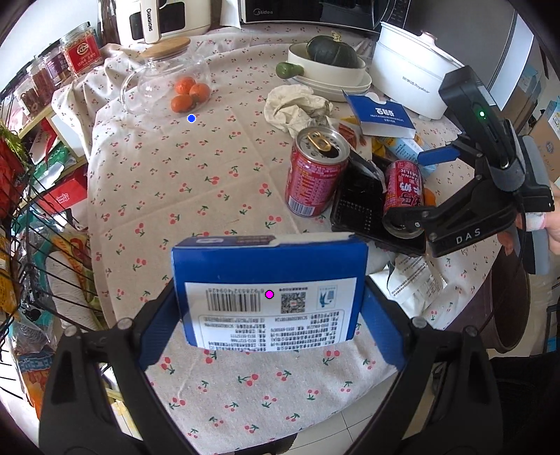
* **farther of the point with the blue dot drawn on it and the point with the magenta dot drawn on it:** the point with the blue dot drawn on it
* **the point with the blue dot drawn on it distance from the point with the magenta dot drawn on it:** 325 millimeters
